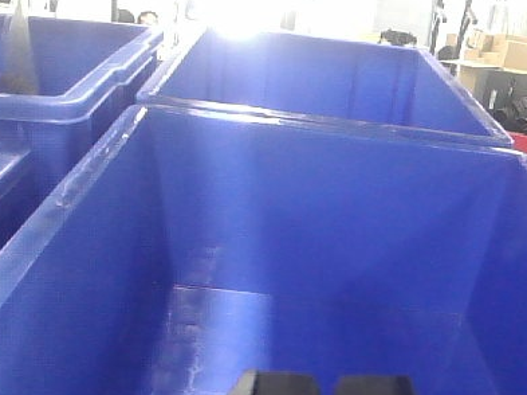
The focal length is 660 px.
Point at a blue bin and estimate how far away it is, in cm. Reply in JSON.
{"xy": [283, 75], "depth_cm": 93.4}
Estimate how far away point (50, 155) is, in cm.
45.0
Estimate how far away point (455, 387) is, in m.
0.534
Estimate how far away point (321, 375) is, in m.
0.526
